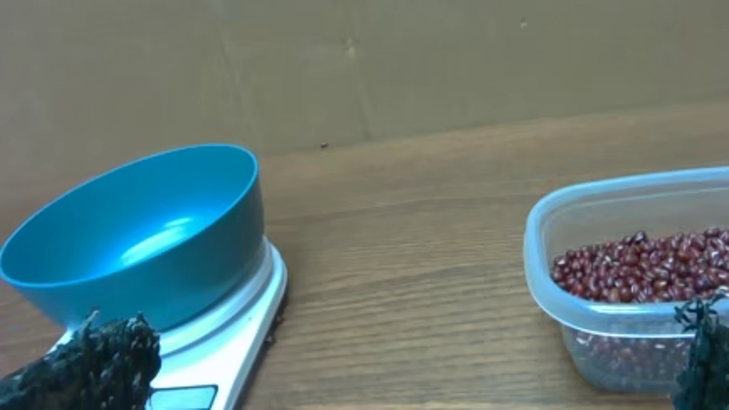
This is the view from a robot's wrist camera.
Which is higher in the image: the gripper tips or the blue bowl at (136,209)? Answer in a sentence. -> In the image, the blue bowl at (136,209) appears higher than the gripper tips.
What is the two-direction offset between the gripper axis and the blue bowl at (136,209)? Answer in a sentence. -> To line the gripper up with the blue bowl at (136,209) in its own frame, it should move 0.232 m to the left and 0.152 m down.
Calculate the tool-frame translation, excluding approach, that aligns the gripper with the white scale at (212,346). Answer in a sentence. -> It's 0.136 m to the left and 0.185 m down.
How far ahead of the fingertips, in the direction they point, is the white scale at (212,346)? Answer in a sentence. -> I'd say 0.187 m.
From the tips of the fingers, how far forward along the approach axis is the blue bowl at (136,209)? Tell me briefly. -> Estimated 0.300 m.
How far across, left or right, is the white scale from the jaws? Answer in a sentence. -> I'd say 0.136 m to the left.
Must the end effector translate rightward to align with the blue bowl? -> no
